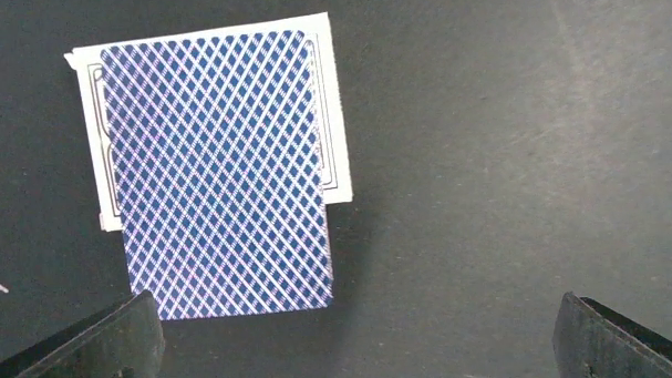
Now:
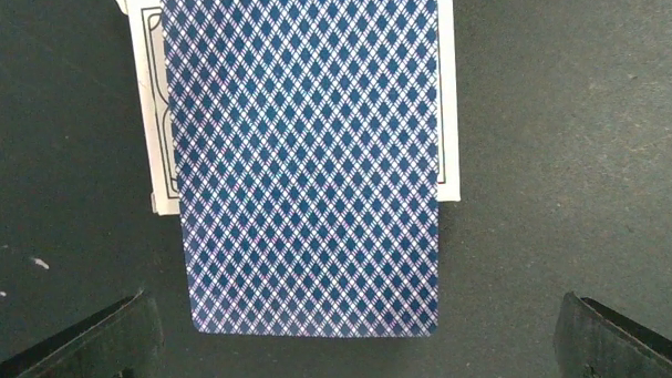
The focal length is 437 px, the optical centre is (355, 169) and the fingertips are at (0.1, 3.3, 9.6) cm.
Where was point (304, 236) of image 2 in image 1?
[221, 233]
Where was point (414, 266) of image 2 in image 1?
[309, 250]
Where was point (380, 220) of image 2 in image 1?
[279, 215]
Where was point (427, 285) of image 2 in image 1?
[320, 265]
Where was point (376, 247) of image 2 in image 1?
[278, 237]
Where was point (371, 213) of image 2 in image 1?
[271, 210]
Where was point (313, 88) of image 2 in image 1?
[221, 117]
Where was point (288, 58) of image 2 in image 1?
[200, 96]
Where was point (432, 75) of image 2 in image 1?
[309, 103]
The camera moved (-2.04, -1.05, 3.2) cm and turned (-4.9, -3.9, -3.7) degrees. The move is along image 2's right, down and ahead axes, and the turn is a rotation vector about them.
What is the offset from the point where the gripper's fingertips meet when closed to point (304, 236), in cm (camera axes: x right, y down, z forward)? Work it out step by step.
Same point in image 1: (221, 233)
Lens distortion: small
Without the rotation = (221, 233) rotated by (4.9, 3.9, 3.7) degrees = (251, 187)
Disparity in x = 251 - 304 = -53 px
Pixels from centre = 251 - 355 = -104 px
Depth = (focal length * move right - pixels from centre * move ahead) / disparity = (437 * (-2.04) - (-104) * 3.2) / (-53) = (-891.48 - (-332.8)) / (-53) = -558.68 / (-53) = 10.5 cm
Right of the camera = (x - centre x) * depth / focal length = (304 - 355) * 10.5 / 437 = -1.2 cm
Down from the camera = (y - centre y) * depth / focal length = (236 - 169) * 10.5 / 437 = 1.6 cm
Offset = (right, down, depth) - fingertips = (-1.2, 1.6, 10.5) - (0.1, 3.3, 9.6) = (-1.3, -1.7, 0.9) cm
If I closed now, would that point be between the fingertips? no
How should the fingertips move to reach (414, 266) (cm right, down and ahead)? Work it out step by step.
Same point in image 1: (309, 250)
Lens distortion: small
Without the rotation = (309, 250) rotated by (4.9, 3.9, 3.7) degrees = (335, 209)
Disparity in x = 335 - 414 = -79 px
Pixels from centre = 335 - 355 = -20 px
Depth = (focal length * move right - pixels from centre * move ahead) / disparity = (437 * (-2.04) - (-20) * 3.2) / (-79) = (-891.48 - (-64)) / (-79) = -827.48 / (-79) = 10.5 cm
Right of the camera = (x - centre x) * depth / focal length = (414 - 355) * 10.5 / 437 = 1.4 cm
Down from the camera = (y - centre y) * depth / focal length = (266 - 169) * 10.5 / 437 = 2.3 cm
Offset = (right, down, depth) - fingertips = (1.4, 2.3, 10.5) - (0.1, 3.3, 9.6) = (1.3, -1.0, 0.9) cm
If I closed now, would that point be between the fingertips? maybe
